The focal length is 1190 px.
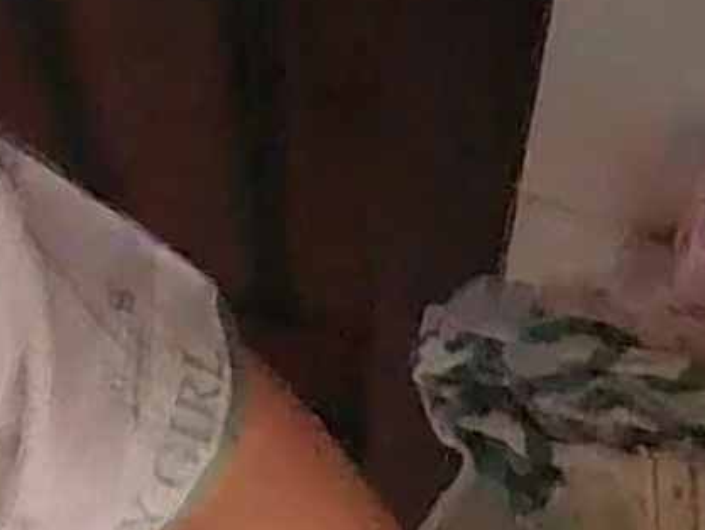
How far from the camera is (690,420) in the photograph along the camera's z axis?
0.606 metres

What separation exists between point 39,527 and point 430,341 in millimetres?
388

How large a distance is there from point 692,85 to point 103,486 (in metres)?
0.477

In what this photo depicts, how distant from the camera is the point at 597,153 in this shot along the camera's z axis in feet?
2.395

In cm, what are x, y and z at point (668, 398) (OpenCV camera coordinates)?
(16.0, 6.7, 60.2)

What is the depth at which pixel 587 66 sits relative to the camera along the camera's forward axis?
26.63 inches

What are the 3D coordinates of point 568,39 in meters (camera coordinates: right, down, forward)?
(0.123, -0.128, 0.666)

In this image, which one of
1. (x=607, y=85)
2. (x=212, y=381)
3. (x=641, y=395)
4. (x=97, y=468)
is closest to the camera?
(x=97, y=468)

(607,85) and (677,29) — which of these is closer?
(677,29)

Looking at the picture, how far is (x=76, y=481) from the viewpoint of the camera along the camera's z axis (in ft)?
0.869

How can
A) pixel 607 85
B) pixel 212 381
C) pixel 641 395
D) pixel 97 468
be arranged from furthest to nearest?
pixel 607 85 → pixel 641 395 → pixel 212 381 → pixel 97 468

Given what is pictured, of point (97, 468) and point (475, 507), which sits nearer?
point (97, 468)

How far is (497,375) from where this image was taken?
61.3cm

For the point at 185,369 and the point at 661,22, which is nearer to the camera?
the point at 185,369

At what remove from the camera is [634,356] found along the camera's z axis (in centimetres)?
59.8

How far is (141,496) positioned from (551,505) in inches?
14.10

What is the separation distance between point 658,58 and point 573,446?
0.218m

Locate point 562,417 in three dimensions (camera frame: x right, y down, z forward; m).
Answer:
(0.105, 0.076, 0.601)

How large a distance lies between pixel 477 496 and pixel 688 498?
4.16 inches

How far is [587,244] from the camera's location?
781 mm

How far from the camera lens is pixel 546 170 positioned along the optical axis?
2.475 feet

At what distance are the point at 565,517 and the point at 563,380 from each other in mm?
67

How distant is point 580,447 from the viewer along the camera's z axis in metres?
0.594
